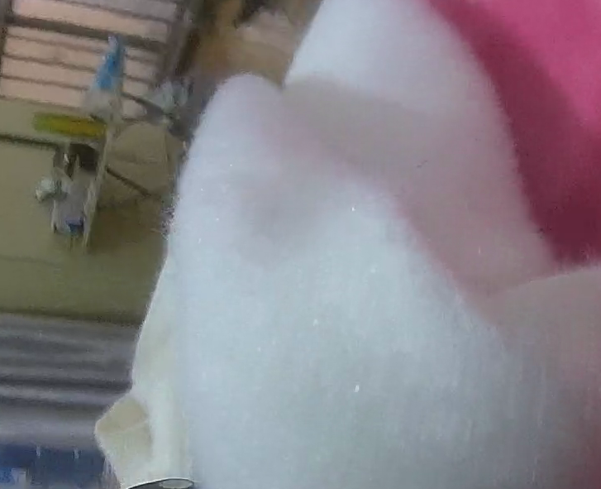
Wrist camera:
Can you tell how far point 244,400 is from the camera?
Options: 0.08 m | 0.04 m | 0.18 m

0.08 m

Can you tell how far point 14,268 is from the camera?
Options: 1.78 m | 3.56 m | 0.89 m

1.78 m

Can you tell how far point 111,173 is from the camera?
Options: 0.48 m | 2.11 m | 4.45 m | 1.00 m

2.11 m

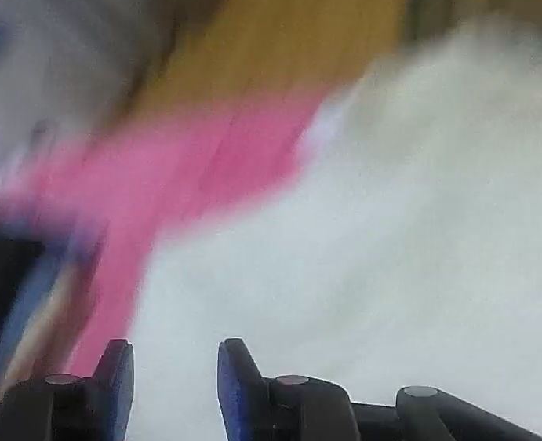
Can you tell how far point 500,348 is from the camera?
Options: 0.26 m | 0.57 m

0.26 m

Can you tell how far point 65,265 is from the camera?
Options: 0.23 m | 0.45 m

0.45 m

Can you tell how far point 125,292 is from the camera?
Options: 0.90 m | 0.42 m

0.42 m

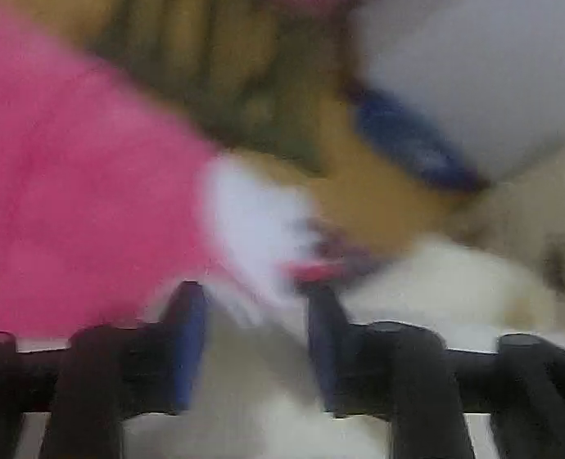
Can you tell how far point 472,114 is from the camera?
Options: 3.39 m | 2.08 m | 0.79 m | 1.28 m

1.28 m

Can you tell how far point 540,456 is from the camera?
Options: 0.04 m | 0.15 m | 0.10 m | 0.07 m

0.07 m

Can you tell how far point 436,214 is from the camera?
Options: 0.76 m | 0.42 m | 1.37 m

1.37 m

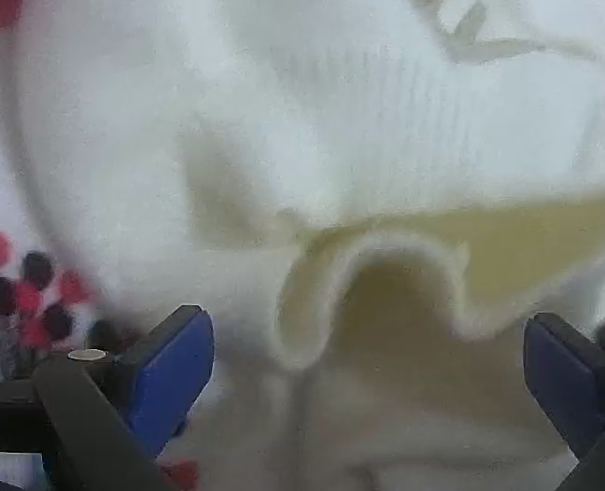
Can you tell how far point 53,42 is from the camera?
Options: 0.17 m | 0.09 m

0.17 m

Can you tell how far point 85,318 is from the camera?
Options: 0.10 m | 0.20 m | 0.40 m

0.20 m

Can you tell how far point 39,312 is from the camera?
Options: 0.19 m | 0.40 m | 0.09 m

0.19 m

